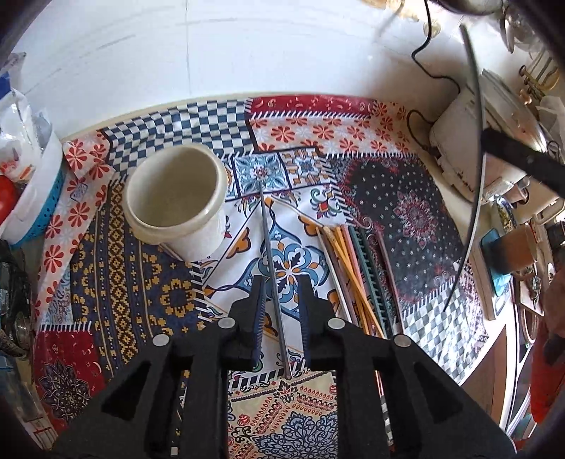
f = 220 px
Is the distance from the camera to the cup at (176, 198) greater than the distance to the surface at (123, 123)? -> nope
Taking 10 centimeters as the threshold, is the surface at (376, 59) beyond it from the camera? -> yep
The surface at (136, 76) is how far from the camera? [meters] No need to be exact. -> approx. 0.19 meters
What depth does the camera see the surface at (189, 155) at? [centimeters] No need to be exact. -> approx. 17 centimeters
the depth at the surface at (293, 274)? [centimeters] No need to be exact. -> approx. 24 centimeters
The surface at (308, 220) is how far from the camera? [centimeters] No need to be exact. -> approx. 27 centimeters
